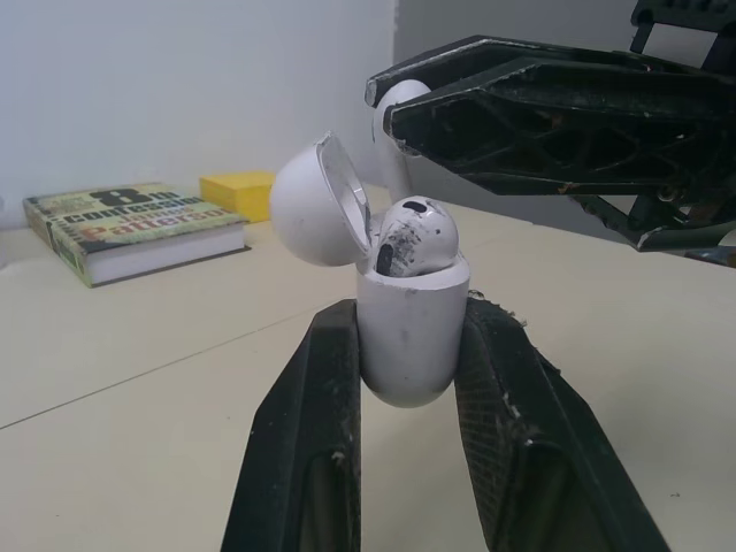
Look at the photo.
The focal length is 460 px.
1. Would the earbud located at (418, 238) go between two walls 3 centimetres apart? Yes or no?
Yes
